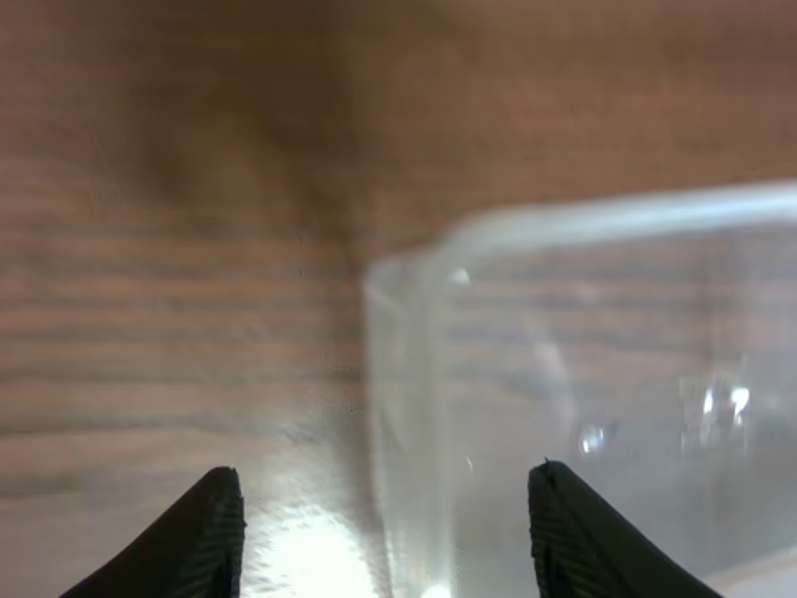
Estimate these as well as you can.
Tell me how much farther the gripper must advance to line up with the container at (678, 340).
5.2 in

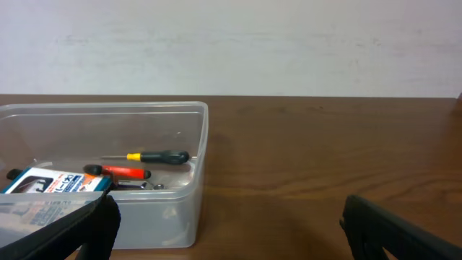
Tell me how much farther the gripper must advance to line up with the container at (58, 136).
9.9 in

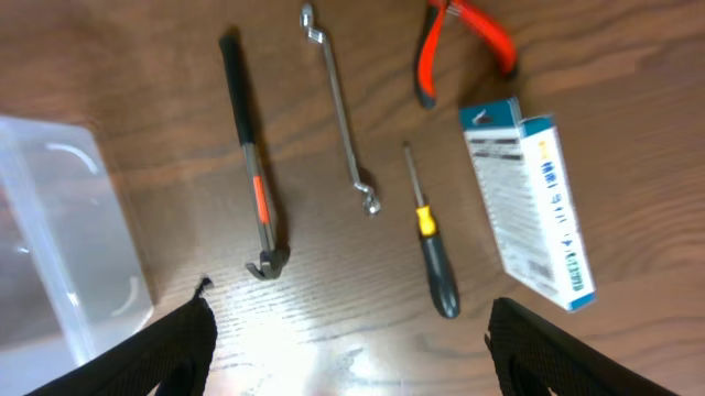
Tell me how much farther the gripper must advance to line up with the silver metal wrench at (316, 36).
8.8 in

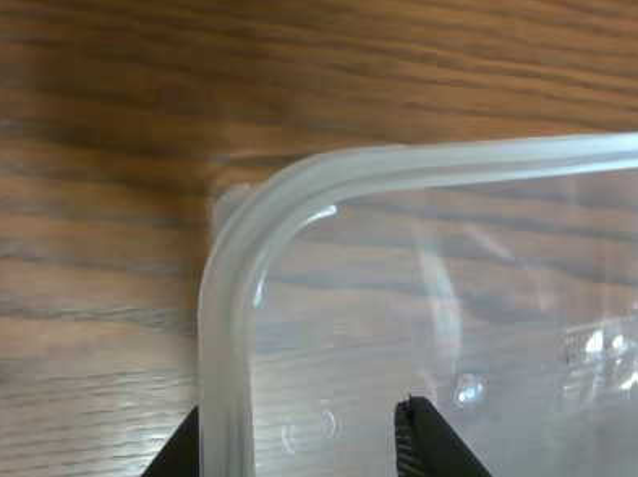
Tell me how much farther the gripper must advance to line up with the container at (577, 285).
4.3 in

